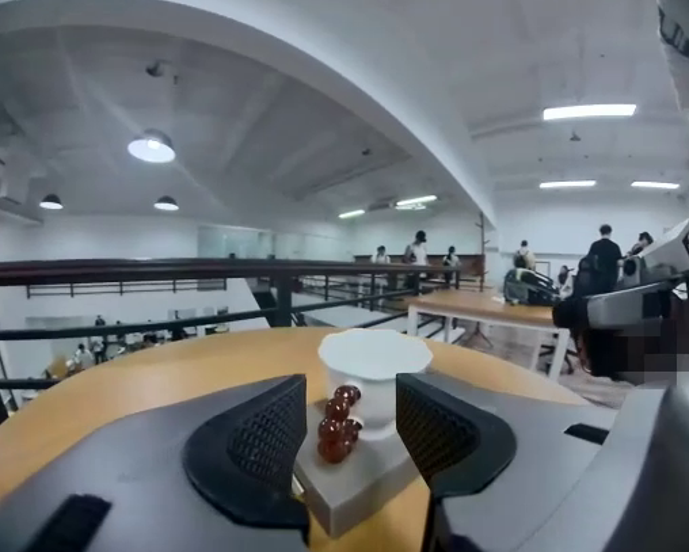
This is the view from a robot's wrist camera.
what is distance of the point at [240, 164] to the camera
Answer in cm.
452.2 cm
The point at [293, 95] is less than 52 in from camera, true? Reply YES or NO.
NO
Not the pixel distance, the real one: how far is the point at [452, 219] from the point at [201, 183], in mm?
6961 mm
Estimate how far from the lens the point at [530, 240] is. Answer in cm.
429.2 cm
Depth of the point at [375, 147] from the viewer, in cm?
371.9 cm
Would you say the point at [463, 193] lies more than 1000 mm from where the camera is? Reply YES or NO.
YES
